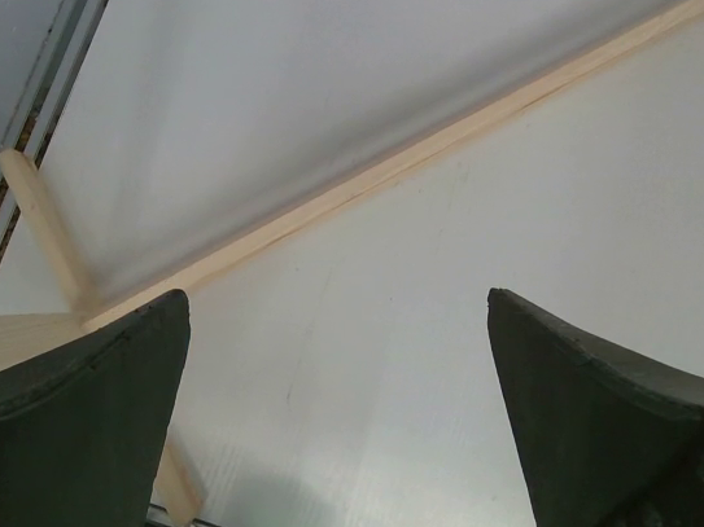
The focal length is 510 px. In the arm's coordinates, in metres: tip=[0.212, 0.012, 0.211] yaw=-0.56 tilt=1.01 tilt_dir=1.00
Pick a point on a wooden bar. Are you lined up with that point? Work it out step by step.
Wooden bar: pixel (279, 227)
Where the gripper would land if lowered straight down: (338, 305)
Gap right in the image ≈ -0.037 m
Gap up in the image ≈ 0.051 m
Image right, in the arm's axes = (cos(yaw), sin(yaw)) = (cos(-0.56), sin(-0.56)) = (0.847, -0.531)
Image up, in the arm's axes = (-sin(yaw), cos(yaw)) = (0.531, 0.847)
Move = gap right * image right + gap up * image up = -0.037 * (0.847, -0.531) + 0.051 * (0.531, 0.847) = (-0.004, 0.063) m
Goal = tip + move = (0.212, 0.012) + (-0.004, 0.063) = (0.208, 0.075) m
Distance to move = sqrt((-0.004)^2 + 0.063^2) = 0.063 m
Lined up (within 0.02 m)? 0.063 >= 0.02, so no
